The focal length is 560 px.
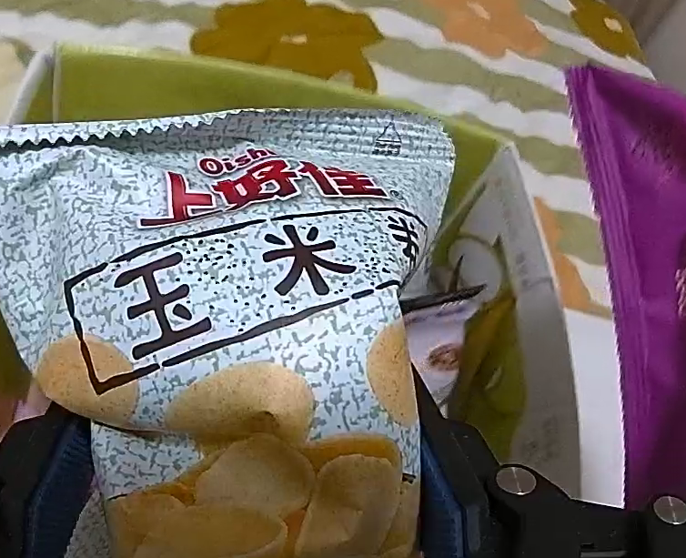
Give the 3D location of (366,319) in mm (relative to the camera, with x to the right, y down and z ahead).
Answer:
(4, 6, 92)

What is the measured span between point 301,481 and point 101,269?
0.048 metres

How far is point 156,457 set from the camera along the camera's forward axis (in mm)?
82

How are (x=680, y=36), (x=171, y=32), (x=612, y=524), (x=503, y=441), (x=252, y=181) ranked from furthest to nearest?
(x=680, y=36) > (x=171, y=32) > (x=503, y=441) > (x=252, y=181) > (x=612, y=524)

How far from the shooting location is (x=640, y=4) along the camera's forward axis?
3.894 ft

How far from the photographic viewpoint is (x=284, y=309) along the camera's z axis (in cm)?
8.8

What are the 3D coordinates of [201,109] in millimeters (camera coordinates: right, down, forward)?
(-67, -82, 257)

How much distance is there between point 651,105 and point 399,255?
10.8 centimetres

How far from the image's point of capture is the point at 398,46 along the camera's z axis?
77.9cm

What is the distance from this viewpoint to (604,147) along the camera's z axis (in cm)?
15.9

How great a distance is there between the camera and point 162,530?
8.1cm

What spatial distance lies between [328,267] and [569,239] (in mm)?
710

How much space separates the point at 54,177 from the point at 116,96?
0.549 ft

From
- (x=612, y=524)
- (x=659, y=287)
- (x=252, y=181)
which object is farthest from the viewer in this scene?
(x=659, y=287)

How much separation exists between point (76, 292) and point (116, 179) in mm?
24

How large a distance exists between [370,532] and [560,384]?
0.186 meters

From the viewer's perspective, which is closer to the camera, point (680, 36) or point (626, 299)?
point (626, 299)

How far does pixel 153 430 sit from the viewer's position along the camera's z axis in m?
0.081

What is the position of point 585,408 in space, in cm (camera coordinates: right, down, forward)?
(18.6, 9.9, 39.2)

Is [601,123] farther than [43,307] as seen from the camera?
Yes

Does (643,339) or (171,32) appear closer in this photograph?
(643,339)

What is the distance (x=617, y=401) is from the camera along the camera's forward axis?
0.406 meters

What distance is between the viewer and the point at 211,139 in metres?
0.112
